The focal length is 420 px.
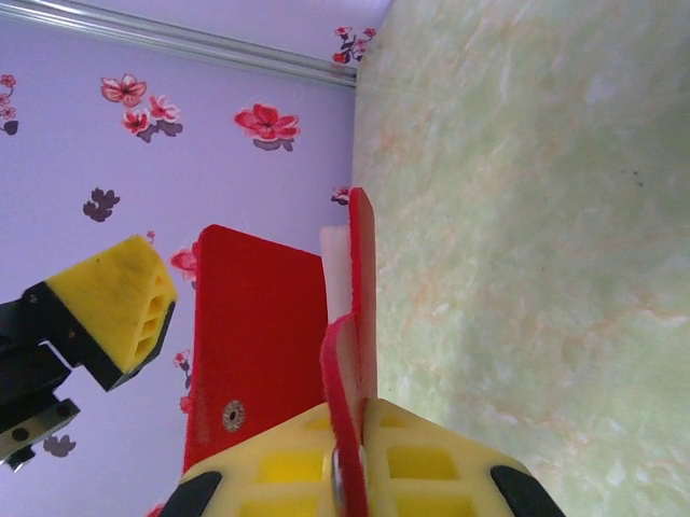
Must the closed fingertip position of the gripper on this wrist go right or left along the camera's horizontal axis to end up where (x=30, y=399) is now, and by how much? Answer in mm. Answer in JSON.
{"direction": "left", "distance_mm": 144}

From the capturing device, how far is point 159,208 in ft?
2.305

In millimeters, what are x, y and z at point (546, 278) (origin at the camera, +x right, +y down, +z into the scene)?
(129, 13, 273)

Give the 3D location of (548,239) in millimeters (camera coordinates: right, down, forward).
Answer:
(131, -13, 274)

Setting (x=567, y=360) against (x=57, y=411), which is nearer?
(x=57, y=411)

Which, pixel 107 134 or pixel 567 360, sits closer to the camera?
pixel 567 360

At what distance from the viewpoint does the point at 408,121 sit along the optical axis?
1.672ft

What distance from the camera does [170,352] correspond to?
0.677 metres

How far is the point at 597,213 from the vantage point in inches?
9.42

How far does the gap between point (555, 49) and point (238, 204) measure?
570 millimetres

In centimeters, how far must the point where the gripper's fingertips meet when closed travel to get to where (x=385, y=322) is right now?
43.0

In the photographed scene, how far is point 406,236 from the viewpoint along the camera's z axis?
483 millimetres

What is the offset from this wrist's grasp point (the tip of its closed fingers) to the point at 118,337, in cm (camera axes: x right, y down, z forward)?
(-10.7, -0.1, 9.7)

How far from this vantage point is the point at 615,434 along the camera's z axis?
216 mm

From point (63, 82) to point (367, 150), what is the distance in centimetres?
51.4

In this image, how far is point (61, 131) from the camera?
67.4cm

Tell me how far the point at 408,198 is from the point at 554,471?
315 mm

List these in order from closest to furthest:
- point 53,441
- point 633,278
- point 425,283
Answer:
1. point 633,278
2. point 425,283
3. point 53,441

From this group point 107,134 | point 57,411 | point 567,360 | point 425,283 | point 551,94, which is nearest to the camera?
point 57,411

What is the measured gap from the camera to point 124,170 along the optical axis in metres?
0.694

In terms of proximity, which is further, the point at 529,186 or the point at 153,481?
the point at 153,481

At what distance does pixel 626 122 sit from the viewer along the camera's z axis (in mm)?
226

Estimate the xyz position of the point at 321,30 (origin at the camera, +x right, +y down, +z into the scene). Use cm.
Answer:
(-4.4, -38.4, 70.0)

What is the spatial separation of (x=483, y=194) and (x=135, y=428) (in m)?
0.623

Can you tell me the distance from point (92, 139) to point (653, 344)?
78.5 centimetres

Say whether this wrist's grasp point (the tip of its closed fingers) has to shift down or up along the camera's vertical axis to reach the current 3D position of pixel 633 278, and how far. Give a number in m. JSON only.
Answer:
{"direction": "up", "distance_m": 0.027}

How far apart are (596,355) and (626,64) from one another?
0.163 metres
